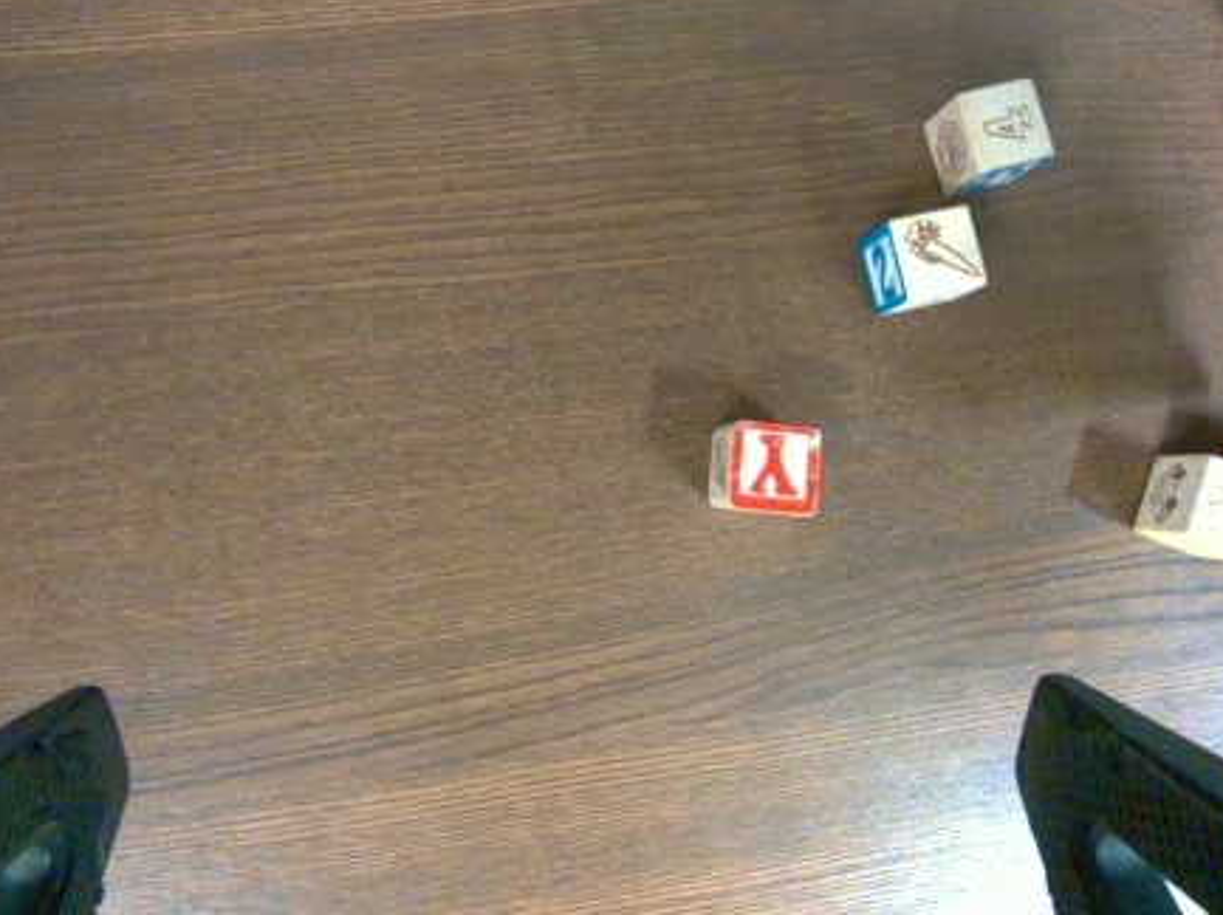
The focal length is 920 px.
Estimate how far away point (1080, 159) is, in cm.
36.5
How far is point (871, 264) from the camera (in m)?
0.343
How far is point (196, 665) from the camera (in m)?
0.322
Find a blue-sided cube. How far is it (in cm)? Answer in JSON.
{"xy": [922, 258], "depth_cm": 32.3}
